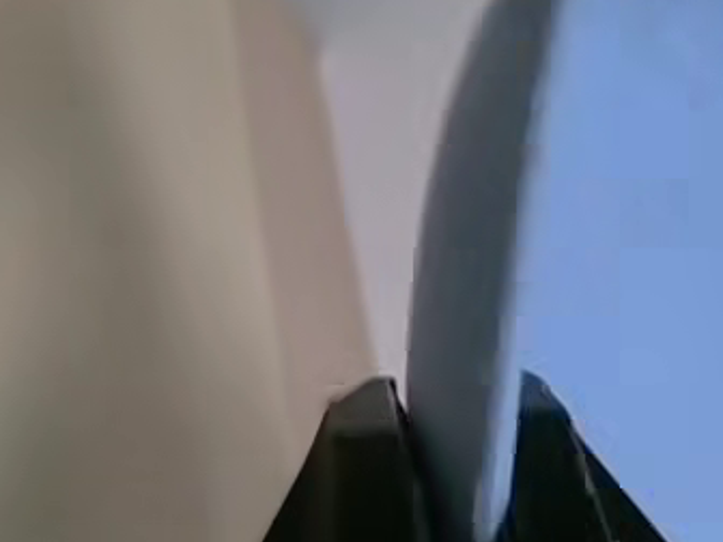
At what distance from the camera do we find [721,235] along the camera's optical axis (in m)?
0.186

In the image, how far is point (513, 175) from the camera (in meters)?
0.073

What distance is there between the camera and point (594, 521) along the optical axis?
0.211 ft

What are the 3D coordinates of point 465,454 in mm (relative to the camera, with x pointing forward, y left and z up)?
(69, -9, -15)

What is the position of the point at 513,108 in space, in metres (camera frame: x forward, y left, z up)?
(0.078, -0.014, 0.014)

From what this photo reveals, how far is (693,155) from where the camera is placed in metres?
0.177

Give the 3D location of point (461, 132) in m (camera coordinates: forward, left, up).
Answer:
(0.087, -0.010, 0.014)

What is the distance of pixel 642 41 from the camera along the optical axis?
0.159m

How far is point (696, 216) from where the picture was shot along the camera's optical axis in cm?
17.8

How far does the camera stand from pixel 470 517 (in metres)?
0.066

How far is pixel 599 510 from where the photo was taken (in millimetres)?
65

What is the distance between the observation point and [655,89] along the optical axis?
0.541 ft
